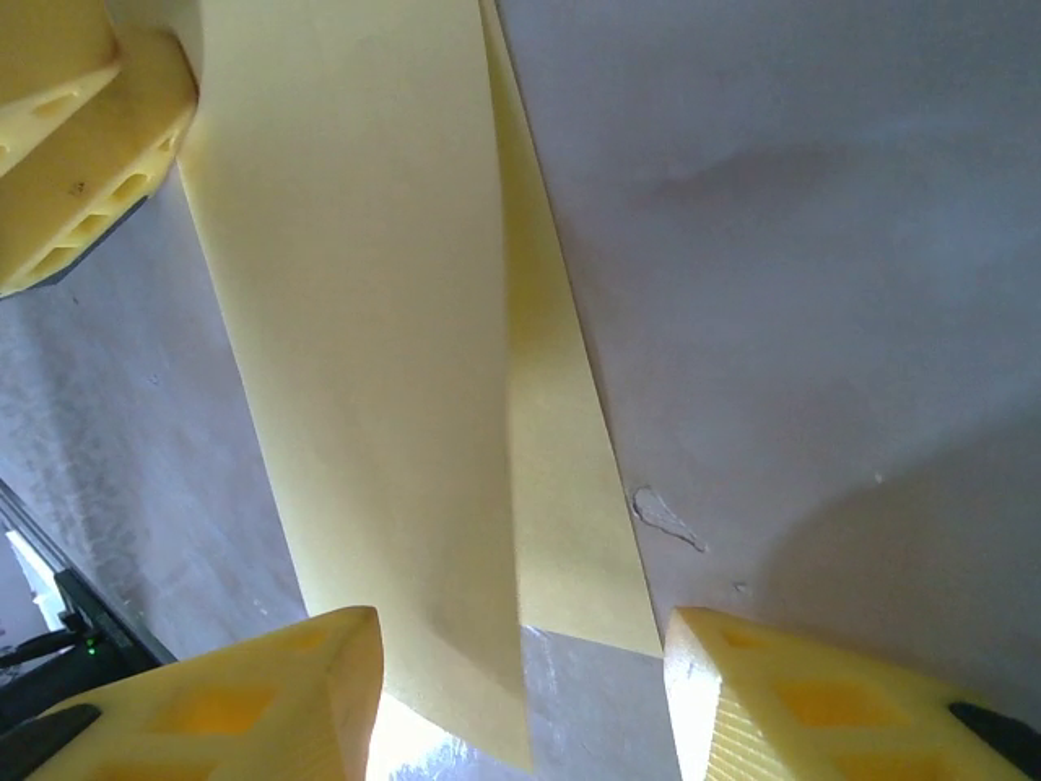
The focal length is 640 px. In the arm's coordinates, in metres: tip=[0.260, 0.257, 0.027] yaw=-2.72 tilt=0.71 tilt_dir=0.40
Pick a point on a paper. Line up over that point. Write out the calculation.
Paper: at (583, 589)
Spot straight below the gripper: (593, 577)
Gap right in the picture ≈ -0.002 m
Gap up in the picture ≈ -0.004 m
Picture right, in the arm's axes = (cos(yaw), sin(yaw)) = (cos(-2.72), sin(-2.72)) = (-0.912, -0.409)
Picture up, in the arm's axes = (-sin(yaw), cos(yaw)) = (0.409, -0.912)
Move = gap right * picture right + gap up * picture up = -0.002 * (-0.912, -0.409) + (-0.004) * (0.409, -0.912) = (0.000, 0.004) m
New position = tip + move = (0.260, 0.257) + (0.000, 0.004) = (0.260, 0.261) m
Length of the move = sqrt(0.000^2 + 0.004^2) = 0.004 m
Lined up to begin with (within 0.02 m)? 0.004 < 0.02, so yes
